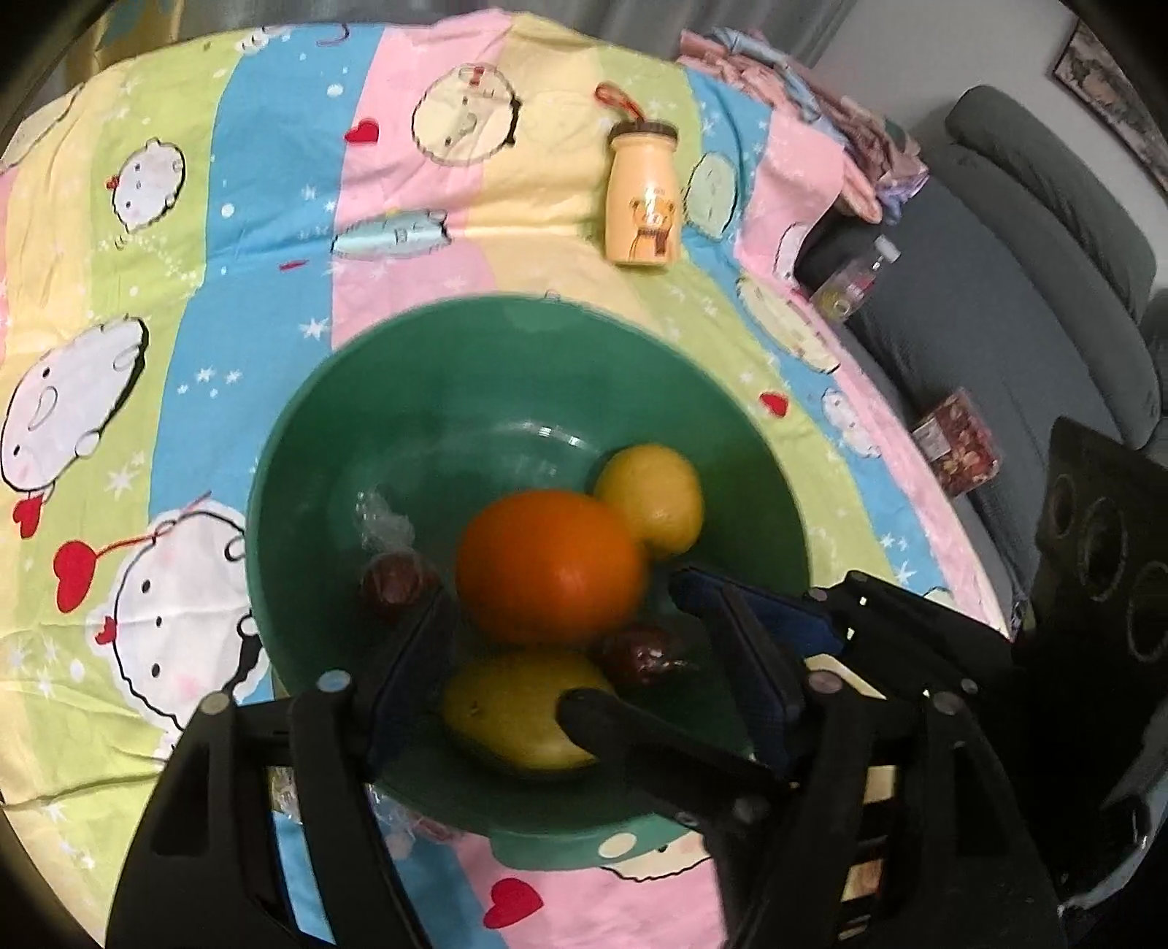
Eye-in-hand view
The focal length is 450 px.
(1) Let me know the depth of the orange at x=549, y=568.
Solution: about 13.1 cm
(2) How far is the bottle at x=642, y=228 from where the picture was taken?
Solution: about 33.9 cm
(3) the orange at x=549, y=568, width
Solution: about 6.4 cm
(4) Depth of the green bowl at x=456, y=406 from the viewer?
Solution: about 20.8 cm
